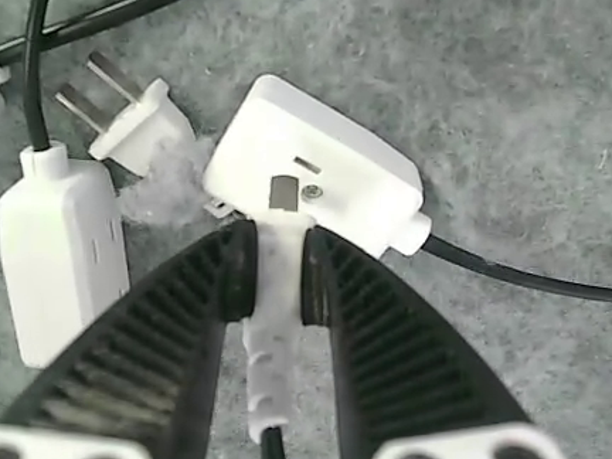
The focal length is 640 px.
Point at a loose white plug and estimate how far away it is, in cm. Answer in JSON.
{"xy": [142, 121], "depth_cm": 15.7}
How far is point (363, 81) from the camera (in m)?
0.162
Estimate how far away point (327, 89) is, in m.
0.163
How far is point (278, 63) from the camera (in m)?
0.161
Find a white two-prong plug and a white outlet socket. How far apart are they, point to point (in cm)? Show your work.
White two-prong plug: at (267, 340), depth: about 13.2 cm
White outlet socket: at (312, 177), depth: about 15.1 cm
Gap across the image: about 3.4 cm
Depth gap = 15.1 - 13.2 = 1.9 cm
Distance = sqrt(gap across the image^2 + depth gap^2) = sqrt(3.4^2 + 1.9^2) = 3.9 cm
